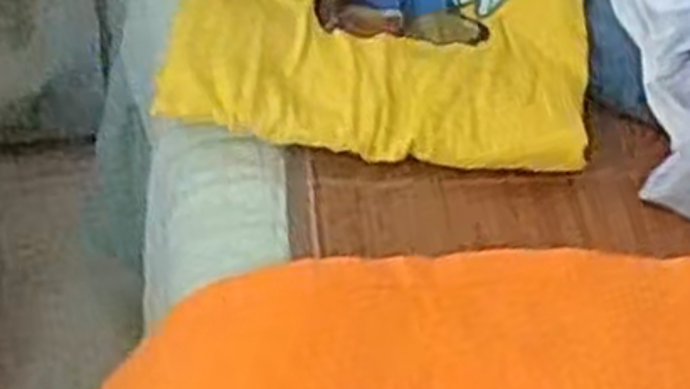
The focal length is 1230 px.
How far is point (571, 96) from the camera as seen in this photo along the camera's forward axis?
0.61m

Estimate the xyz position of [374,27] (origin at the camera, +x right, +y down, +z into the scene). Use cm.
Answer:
(1.5, -8.5, 63.1)

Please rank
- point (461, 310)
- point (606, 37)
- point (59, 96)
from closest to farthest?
point (461, 310), point (606, 37), point (59, 96)

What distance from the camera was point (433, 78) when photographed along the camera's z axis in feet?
2.02

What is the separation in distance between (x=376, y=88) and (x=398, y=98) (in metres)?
0.01

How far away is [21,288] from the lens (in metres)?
1.06

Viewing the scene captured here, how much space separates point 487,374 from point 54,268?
0.62 m

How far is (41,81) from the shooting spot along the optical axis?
1116 millimetres

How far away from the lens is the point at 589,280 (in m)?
0.57

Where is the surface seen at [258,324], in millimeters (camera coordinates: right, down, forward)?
(-39, 59, 566)

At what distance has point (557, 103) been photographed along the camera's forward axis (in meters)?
0.61

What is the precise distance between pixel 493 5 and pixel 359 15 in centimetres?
7.5

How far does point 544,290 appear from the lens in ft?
1.88

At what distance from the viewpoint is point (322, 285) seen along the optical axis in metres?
0.57

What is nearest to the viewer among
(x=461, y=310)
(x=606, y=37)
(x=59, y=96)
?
(x=461, y=310)

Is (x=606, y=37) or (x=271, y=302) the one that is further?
(x=606, y=37)

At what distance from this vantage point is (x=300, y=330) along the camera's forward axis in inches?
22.27

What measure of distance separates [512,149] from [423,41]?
73 millimetres

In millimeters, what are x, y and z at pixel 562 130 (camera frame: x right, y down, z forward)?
(108, -32, 603)

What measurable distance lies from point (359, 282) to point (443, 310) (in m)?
0.04

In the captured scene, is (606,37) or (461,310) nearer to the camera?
(461,310)

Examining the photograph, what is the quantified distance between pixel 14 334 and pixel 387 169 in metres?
0.52
